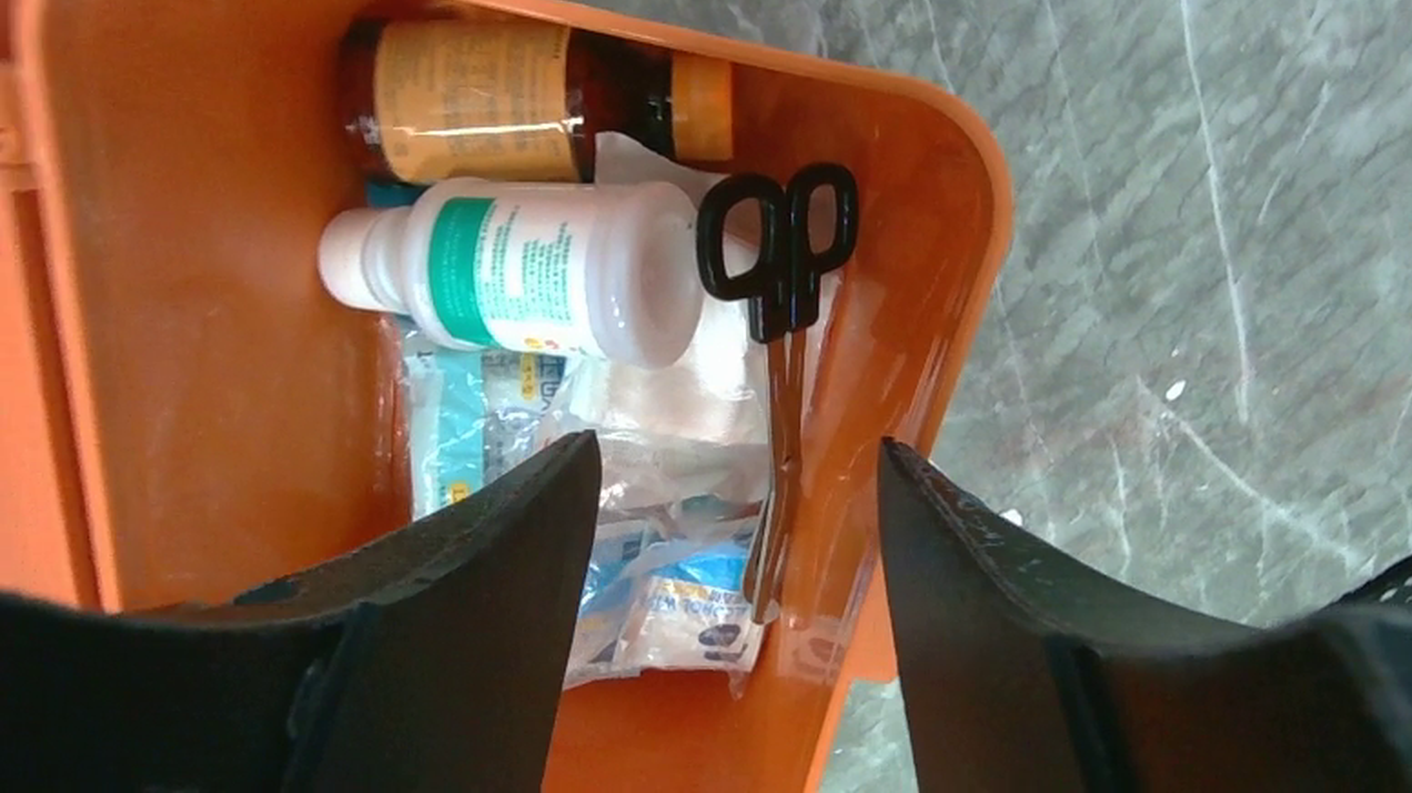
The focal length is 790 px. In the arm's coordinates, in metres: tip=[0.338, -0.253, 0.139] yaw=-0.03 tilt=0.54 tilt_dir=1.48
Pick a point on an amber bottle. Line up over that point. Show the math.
Amber bottle: pixel (472, 102)
Going straight down, the gripper lands at: (739, 329)
Offset right in the image ≈ -0.068 m
Offset up in the image ≈ 0.061 m
Image right, in the arm's axes = (cos(yaw), sin(yaw)) = (cos(-0.03), sin(-0.03)) = (1.000, -0.030)
Image up, in the arm's axes = (-sin(yaw), cos(yaw)) = (0.030, 1.000)
Move = offset right × image right + offset up × image up = -0.068 × (1.000, -0.030) + 0.061 × (0.030, 1.000) = (-0.066, 0.063) m
Goal = tip + move = (0.338, -0.253) + (-0.066, 0.063) = (0.272, -0.190) m
Length of the move = √((-0.066)² + 0.063²) = 0.091 m
Lined up to begin with (within 0.02 m)? 0.091 ≥ 0.02, so no
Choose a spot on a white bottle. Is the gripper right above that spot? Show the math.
White bottle: pixel (530, 268)
Going straight down, the gripper lands at: (739, 329)
Offset right in the image ≈ -0.048 m
Offset up in the image ≈ 0.026 m
Image right, in the arm's axes = (cos(yaw), sin(yaw)) = (cos(-0.03), sin(-0.03)) = (1.000, -0.030)
Image up, in the arm's axes = (-sin(yaw), cos(yaw)) = (0.030, 1.000)
Move = offset right × image right + offset up × image up = -0.048 × (1.000, -0.030) + 0.026 × (0.030, 1.000) = (-0.047, 0.027) m
Goal = tip + move = (0.338, -0.253) + (-0.047, 0.027) = (0.291, -0.226) m
Length of the move = √((-0.047)² + 0.027²) = 0.054 m
Lined up (within 0.02 m)? 0.054 ≥ 0.02, so no
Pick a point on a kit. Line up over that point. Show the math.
Kit: pixel (184, 322)
Going straight down, the gripper lands at: (739, 329)
Offset right in the image ≈ -0.118 m
Offset up in the image ≈ 0.017 m
Image right, in the arm's axes = (cos(yaw), sin(yaw)) = (cos(-0.03), sin(-0.03)) = (1.000, -0.030)
Image up, in the arm's axes = (-sin(yaw), cos(yaw)) = (0.030, 1.000)
Move = offset right × image right + offset up × image up = -0.118 × (1.000, -0.030) + 0.017 × (0.030, 1.000) = (-0.117, 0.021) m
Goal = tip + move = (0.338, -0.253) + (-0.117, 0.021) = (0.221, -0.232) m
Length of the move = √((-0.117)² + 0.021²) = 0.119 m
Lined up to begin with (within 0.02 m)? 0.119 ≥ 0.02, so no
